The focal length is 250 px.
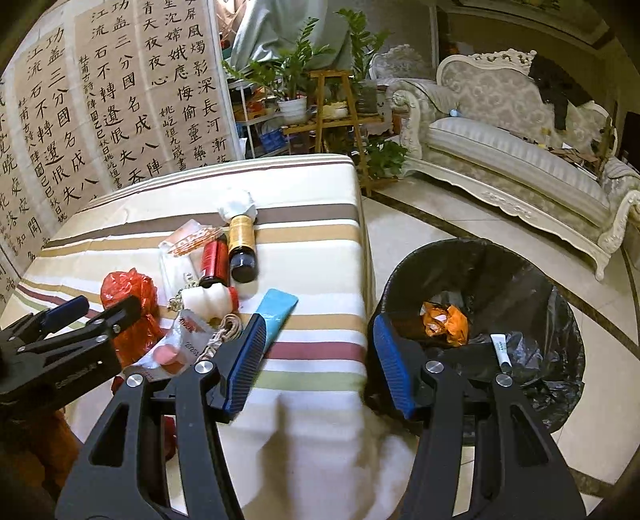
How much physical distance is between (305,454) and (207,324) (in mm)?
101

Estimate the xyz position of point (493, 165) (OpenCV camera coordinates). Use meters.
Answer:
(0.962, -0.517, 1.059)

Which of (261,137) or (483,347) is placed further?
(261,137)

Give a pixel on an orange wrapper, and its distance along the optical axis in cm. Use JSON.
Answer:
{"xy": [446, 320], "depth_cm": 30.3}

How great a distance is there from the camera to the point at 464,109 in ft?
4.672

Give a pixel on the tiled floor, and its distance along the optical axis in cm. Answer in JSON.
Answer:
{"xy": [400, 224], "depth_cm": 125.1}

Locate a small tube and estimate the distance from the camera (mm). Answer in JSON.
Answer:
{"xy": [500, 348], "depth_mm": 243}

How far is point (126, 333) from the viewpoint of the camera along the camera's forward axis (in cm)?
12.6

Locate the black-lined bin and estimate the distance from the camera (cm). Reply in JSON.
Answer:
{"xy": [500, 280], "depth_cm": 29.9}

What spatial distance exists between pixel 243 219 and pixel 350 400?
178mm

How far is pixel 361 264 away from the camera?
0.201 m

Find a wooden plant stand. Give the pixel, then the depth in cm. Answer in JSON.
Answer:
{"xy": [332, 108], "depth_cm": 110.6}

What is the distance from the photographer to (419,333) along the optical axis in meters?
0.299

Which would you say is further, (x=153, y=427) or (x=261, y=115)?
(x=261, y=115)

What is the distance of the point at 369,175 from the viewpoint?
1.428 m

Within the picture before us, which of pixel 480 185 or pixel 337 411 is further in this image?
pixel 480 185

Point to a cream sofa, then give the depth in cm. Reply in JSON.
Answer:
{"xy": [520, 160], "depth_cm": 91.2}

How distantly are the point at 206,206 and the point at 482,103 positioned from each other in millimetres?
2036

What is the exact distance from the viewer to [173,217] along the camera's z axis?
28.6cm

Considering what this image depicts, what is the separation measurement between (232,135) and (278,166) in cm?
84.6

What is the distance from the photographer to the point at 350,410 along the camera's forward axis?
0.114 metres

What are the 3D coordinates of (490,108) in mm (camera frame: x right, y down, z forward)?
(1276, -1131, 1267)

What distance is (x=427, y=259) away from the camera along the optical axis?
1.035 feet
